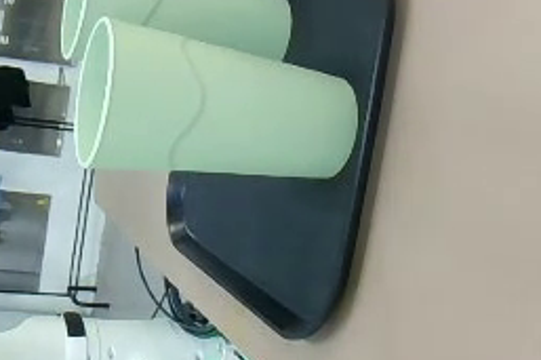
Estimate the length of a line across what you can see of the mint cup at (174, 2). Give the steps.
Physical size: about 16.7 cm
Edge pixels: (64, 2), (287, 2)
Apparent size = 287 - 64 = 223 px
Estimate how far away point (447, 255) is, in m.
0.37
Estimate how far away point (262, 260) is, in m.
0.56
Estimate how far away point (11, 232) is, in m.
4.34
